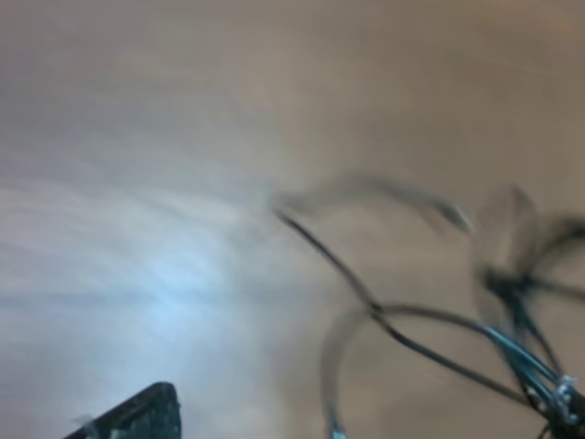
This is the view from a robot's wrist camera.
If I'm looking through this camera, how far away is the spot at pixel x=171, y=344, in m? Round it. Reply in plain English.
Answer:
The spot at pixel x=171, y=344 is at a depth of 0.38 meters.
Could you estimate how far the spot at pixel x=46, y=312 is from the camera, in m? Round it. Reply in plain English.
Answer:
Measured from the camera, the spot at pixel x=46, y=312 is 0.35 meters away.
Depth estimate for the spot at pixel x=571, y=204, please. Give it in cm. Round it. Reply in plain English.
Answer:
From the viewpoint of this photo, the spot at pixel x=571, y=204 is 60 centimeters away.
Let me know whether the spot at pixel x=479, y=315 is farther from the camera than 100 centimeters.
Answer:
no
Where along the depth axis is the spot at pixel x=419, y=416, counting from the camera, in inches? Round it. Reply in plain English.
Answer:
From the viewpoint of this photo, the spot at pixel x=419, y=416 is 17 inches away.
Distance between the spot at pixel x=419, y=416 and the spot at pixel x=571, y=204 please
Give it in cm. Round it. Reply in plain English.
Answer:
Taking depth into account, the spot at pixel x=419, y=416 and the spot at pixel x=571, y=204 are 35 centimeters apart.
